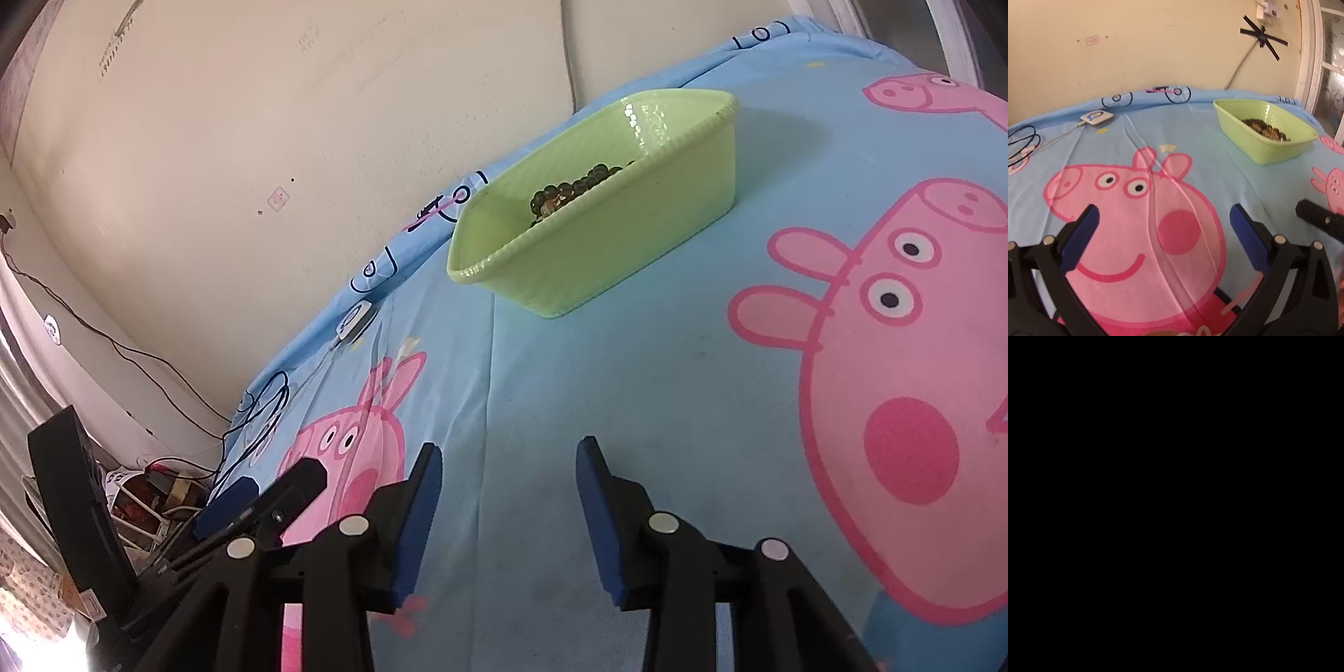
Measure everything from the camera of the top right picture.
Which is farther out, pixel (1274,88) or the blue cartoon-pig cloth near (1136,145)?

pixel (1274,88)

Depth of pixel (1143,126) from the viewer?

30.5 cm

is the camera less than 7.7 cm away from pixel (1116,222)
True or false?

false

Report the depth value at pixel (1169,53).

33.8 cm

For this image, determine the depth of pixel (1072,279).

9.6 cm

